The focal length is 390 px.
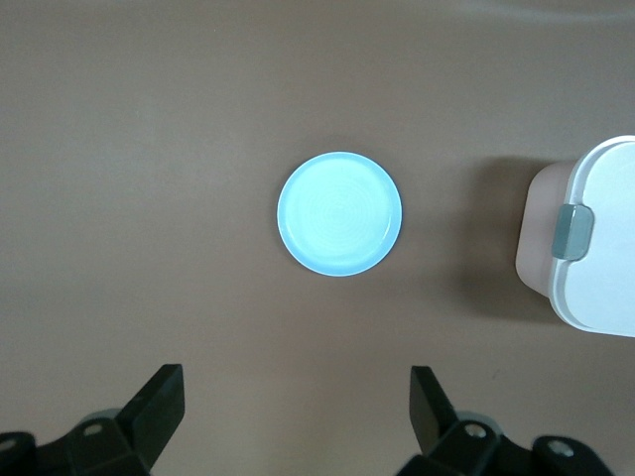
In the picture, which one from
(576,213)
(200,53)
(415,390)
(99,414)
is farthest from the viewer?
(99,414)

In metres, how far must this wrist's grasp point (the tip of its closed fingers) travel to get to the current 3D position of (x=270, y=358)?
0.481

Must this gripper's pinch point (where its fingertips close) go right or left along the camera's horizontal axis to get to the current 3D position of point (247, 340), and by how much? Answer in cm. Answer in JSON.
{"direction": "left", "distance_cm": 10.7}

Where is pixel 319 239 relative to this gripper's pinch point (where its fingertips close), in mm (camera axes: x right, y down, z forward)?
(9, -67, 429)

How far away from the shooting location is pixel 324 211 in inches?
23.13

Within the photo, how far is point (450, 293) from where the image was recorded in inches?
24.24

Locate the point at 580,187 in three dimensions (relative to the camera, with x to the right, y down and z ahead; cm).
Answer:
(30.3, -6.3, 44.4)

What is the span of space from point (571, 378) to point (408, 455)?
0.304m

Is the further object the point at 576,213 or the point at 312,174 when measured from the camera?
the point at 312,174

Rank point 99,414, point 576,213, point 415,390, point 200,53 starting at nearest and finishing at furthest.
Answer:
point 415,390, point 576,213, point 200,53, point 99,414

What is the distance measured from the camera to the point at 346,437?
2.120 ft

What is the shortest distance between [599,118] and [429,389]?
25.38 inches

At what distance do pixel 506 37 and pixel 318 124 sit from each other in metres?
0.305

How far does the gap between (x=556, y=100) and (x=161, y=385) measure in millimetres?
662

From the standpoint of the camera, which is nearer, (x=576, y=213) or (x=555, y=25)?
(x=576, y=213)

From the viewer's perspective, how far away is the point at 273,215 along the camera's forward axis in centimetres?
59.1

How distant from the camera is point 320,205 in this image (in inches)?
23.08

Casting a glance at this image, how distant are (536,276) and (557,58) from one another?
1.082ft

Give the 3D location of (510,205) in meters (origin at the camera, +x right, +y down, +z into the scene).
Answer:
(0.297, -0.057, 0.599)

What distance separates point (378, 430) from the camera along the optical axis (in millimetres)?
646

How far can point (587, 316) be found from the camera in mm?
464

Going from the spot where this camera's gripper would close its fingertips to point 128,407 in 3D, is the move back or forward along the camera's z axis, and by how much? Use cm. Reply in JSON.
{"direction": "back", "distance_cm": 4.6}

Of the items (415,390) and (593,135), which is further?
(593,135)

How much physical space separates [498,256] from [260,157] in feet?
1.325

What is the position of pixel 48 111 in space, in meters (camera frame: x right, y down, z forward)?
(-0.401, -0.193, 0.561)

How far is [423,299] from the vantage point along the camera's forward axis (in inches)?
24.25

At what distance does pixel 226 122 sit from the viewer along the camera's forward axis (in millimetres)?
570
